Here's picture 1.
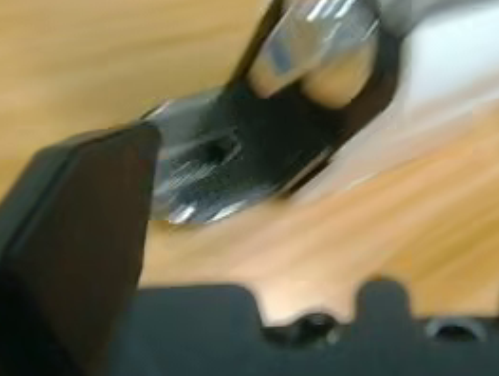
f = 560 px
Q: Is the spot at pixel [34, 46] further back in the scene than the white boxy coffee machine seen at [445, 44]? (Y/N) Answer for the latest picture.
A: Y.
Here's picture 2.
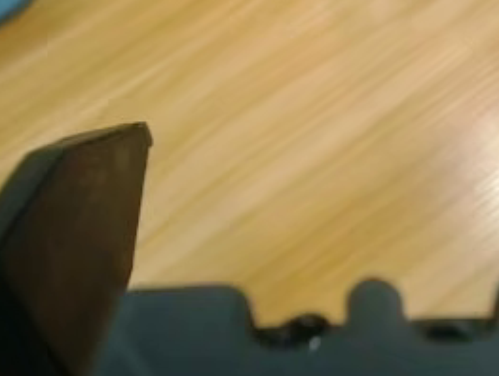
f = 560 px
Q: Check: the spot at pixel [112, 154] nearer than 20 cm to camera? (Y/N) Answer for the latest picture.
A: Y.
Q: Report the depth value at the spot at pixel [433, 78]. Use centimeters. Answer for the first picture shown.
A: 25.3 cm.
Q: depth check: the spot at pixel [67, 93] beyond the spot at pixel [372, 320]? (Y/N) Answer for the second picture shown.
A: Y.
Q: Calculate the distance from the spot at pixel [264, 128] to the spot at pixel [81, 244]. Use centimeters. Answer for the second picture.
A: 20.7 cm.
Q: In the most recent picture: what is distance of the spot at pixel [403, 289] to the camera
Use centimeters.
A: 28.2 cm.
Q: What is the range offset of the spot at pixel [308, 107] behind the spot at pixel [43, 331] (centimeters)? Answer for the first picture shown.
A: 22.2 cm.
